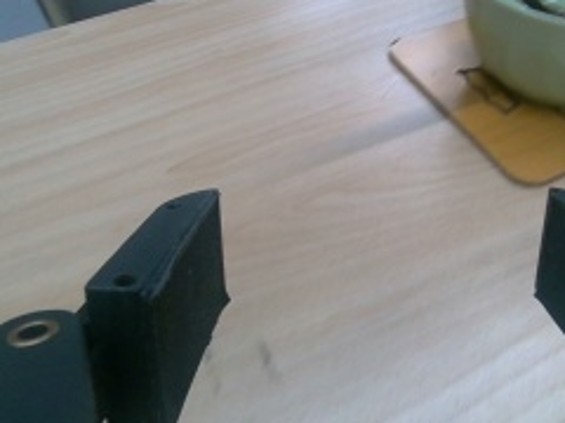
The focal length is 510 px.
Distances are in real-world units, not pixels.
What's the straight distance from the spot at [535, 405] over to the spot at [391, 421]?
5.2 cm
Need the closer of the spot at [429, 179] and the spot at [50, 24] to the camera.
The spot at [429, 179]
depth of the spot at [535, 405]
17.5 cm
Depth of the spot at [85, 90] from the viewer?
32.6 cm
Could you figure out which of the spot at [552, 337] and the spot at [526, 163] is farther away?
The spot at [526, 163]
